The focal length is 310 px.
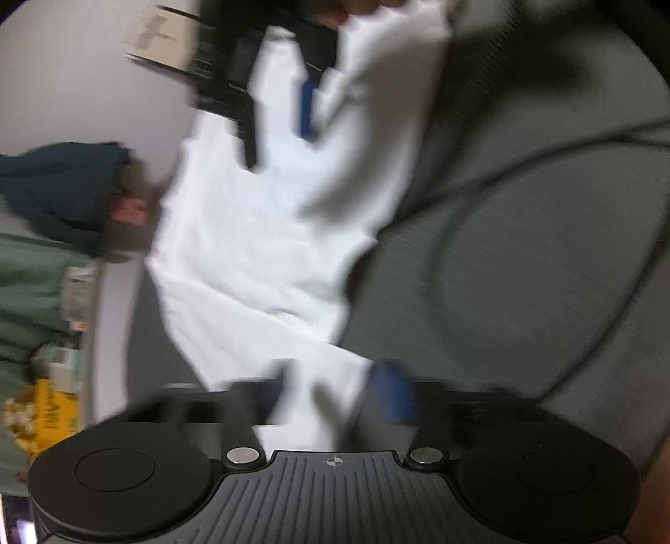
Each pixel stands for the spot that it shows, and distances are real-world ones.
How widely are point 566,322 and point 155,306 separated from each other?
603mm

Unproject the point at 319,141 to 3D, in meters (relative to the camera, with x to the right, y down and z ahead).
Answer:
(-0.012, -0.113, 0.212)

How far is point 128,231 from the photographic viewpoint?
140.9 cm

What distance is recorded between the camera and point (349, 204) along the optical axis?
0.18 meters

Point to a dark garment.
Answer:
(58,188)

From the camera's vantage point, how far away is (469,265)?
0.12 meters

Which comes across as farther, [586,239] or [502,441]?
[586,239]

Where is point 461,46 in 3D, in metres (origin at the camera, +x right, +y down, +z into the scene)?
(0.072, -0.144, 0.131)

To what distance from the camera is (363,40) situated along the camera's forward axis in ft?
0.64

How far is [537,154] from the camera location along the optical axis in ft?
0.34

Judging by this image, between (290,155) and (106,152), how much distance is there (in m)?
1.45

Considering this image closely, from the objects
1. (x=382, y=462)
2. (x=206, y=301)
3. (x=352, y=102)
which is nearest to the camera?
(x=382, y=462)

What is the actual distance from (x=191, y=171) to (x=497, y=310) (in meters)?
0.54

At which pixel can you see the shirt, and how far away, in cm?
(259, 234), 25.3 cm

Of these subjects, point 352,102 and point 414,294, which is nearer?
point 414,294

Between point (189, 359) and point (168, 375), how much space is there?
10.8 centimetres

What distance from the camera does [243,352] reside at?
244 millimetres

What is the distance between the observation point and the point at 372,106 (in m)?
0.18

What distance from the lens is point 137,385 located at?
61.5 cm
